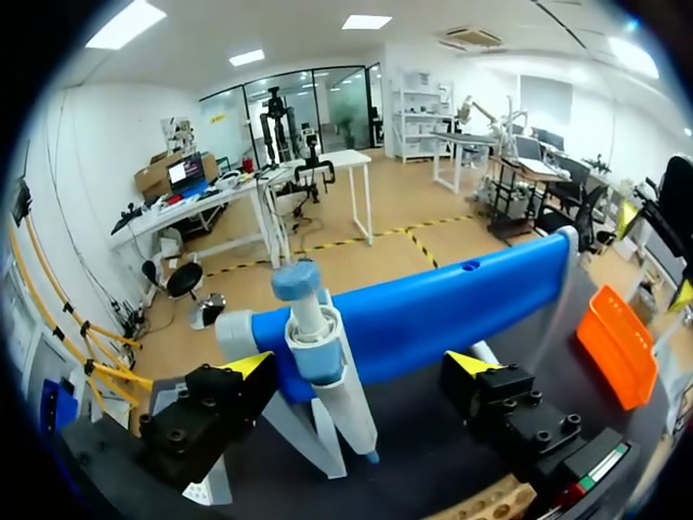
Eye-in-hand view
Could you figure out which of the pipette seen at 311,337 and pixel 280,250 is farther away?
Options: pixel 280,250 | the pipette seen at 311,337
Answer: pixel 280,250
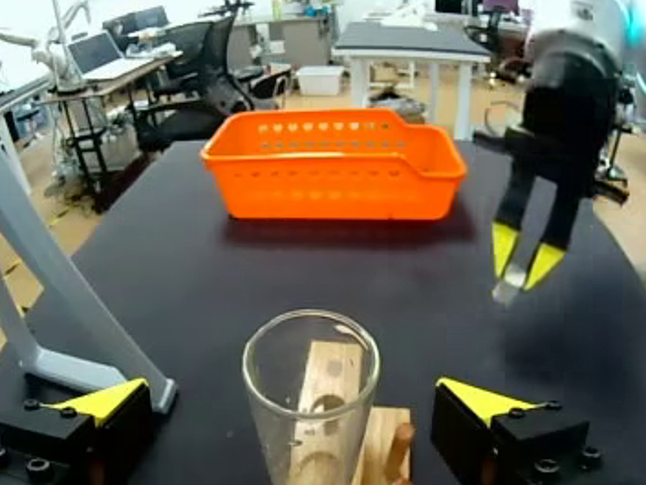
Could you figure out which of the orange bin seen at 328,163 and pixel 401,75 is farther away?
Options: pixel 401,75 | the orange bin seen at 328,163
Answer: pixel 401,75
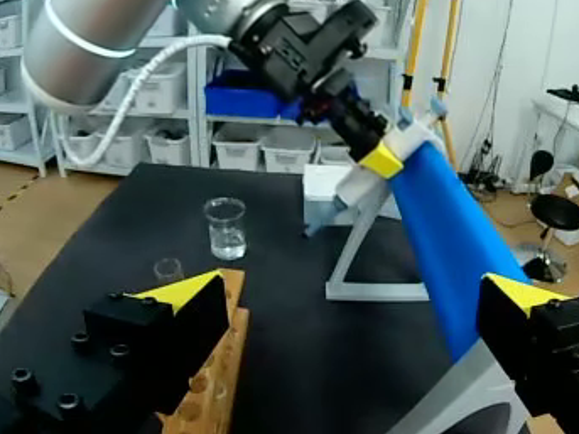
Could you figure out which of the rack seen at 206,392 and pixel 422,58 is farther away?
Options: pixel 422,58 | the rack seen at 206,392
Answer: pixel 422,58
